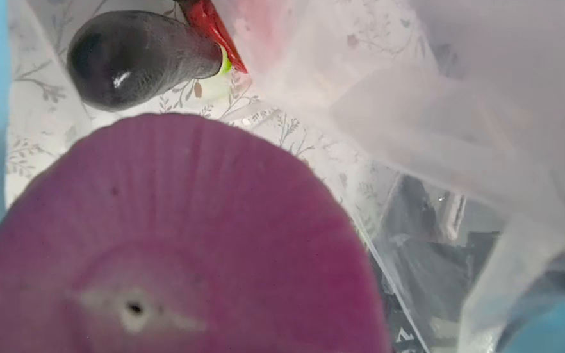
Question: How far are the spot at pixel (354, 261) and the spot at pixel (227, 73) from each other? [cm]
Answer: 26.9 cm

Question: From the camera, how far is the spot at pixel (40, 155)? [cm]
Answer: 21.6 cm

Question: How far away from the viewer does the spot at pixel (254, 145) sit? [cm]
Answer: 7.8 cm

